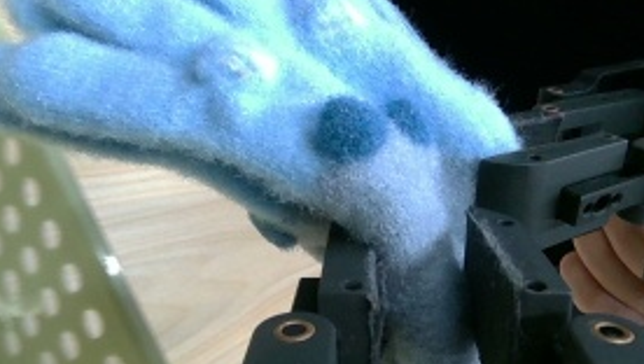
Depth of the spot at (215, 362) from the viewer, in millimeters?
About 246 millimeters.
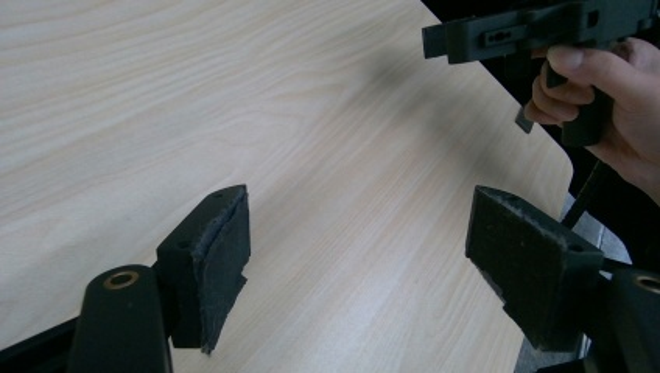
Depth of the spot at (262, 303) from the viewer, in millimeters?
About 180 millimeters.
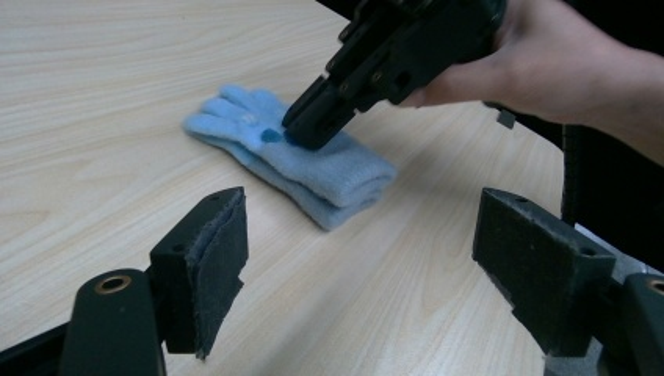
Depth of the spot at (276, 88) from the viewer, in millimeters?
About 297 millimeters.
